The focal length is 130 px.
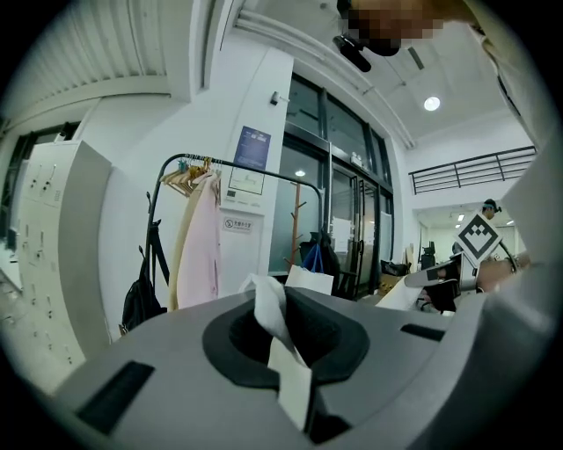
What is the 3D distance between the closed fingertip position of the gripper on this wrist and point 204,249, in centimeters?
43.3

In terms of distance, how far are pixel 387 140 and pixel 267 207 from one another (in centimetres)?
472.5

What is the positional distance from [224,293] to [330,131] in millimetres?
3133

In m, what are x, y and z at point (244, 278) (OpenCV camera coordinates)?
(-0.307, 0.502, 1.124)

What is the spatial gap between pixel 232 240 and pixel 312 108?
2.957 m

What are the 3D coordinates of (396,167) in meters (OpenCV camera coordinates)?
(3.383, -1.594, 2.962)

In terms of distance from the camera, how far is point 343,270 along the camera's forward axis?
2126mm

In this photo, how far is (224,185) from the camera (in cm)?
105.7

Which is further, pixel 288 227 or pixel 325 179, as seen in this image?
pixel 325 179

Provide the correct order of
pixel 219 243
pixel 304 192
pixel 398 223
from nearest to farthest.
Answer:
pixel 219 243 < pixel 304 192 < pixel 398 223

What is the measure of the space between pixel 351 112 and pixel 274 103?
2.880m

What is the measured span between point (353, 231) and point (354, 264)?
62.5 centimetres

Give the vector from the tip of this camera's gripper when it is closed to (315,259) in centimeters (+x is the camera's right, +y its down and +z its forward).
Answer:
(23.9, 20.3, 76.6)

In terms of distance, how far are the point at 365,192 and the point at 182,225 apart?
306.3 centimetres

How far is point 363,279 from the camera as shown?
236.6 cm

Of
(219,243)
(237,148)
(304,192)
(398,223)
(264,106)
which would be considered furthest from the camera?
(398,223)

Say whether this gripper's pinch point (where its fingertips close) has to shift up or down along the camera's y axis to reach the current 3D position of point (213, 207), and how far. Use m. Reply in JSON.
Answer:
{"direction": "up", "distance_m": 0.127}

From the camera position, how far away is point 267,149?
123.9cm

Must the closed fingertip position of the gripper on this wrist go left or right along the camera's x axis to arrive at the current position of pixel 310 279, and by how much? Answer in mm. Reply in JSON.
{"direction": "right", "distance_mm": 186}

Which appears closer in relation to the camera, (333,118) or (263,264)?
(263,264)

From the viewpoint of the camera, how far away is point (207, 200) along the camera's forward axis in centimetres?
46.8

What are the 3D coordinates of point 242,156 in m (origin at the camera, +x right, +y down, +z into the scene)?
(-0.339, -0.611, 1.128)

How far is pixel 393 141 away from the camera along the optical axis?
3.045 meters

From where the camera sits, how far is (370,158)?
112.61 inches

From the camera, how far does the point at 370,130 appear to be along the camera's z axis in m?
2.886

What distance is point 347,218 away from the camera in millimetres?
2202

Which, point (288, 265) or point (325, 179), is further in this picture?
point (325, 179)
